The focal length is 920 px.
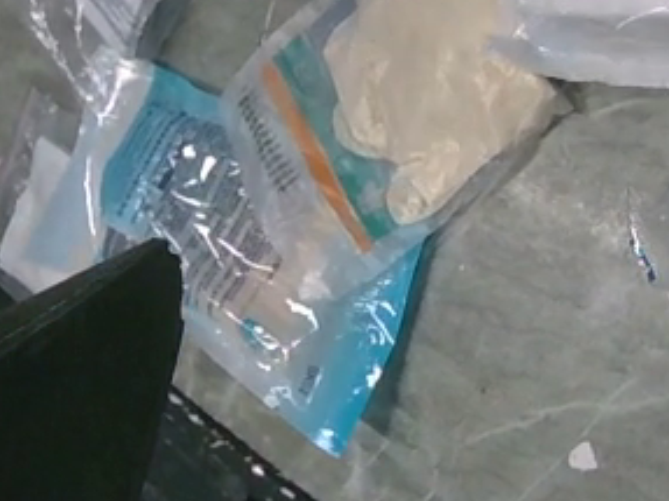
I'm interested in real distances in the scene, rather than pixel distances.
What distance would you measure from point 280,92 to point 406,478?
0.140m

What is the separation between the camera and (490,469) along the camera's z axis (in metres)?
0.295

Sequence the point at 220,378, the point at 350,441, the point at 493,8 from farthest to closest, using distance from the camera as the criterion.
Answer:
the point at 220,378 → the point at 350,441 → the point at 493,8

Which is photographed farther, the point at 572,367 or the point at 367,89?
the point at 367,89

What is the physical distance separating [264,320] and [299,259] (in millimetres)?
25

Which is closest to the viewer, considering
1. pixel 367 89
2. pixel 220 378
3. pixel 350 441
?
pixel 367 89

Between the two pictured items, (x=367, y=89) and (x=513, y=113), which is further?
(x=367, y=89)

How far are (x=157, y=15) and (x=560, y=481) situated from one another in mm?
230

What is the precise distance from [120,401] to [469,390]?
18.3 cm

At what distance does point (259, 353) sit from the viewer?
0.333 metres

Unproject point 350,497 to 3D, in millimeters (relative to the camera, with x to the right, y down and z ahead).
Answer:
(7, 86, 336)

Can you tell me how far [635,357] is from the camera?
25.7 cm

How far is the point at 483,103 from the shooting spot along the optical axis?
0.893 feet

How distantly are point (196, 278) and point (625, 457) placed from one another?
0.165 meters

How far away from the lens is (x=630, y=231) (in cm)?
25.2

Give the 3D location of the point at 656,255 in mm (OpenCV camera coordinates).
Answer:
(86, 2, 239)

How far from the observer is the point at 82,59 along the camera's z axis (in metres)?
0.392

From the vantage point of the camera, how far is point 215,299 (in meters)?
0.342

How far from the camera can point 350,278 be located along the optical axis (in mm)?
313

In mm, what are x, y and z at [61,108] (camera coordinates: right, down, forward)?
(-121, -65, 430)

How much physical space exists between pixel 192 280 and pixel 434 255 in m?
0.096

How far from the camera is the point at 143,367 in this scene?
5.42 inches

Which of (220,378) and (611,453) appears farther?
(220,378)
